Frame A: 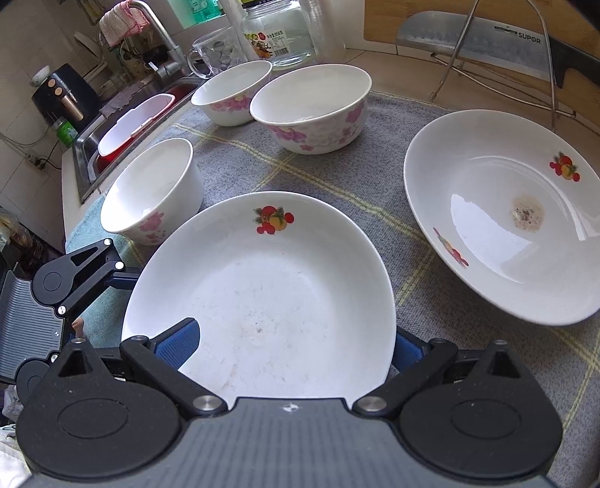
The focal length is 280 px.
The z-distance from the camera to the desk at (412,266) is 16.5 centimeters.
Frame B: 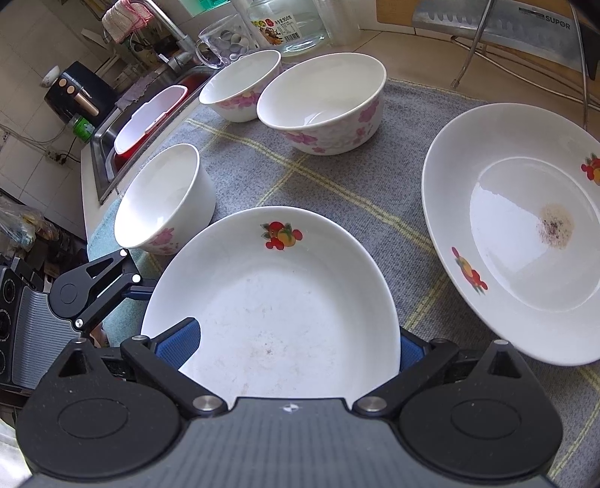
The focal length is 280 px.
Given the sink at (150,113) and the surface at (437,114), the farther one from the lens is the sink at (150,113).
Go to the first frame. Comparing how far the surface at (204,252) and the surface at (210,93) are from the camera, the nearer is the surface at (204,252).
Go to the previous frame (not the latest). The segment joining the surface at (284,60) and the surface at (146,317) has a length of 41.7 centimeters.
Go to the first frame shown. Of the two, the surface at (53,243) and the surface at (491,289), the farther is the surface at (53,243).
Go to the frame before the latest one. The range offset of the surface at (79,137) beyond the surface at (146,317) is 55.3 centimeters.
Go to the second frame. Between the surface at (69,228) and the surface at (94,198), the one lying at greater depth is the surface at (69,228).
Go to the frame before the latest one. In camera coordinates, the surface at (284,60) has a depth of 37.4 centimeters.
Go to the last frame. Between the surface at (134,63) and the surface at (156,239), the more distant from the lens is the surface at (134,63).
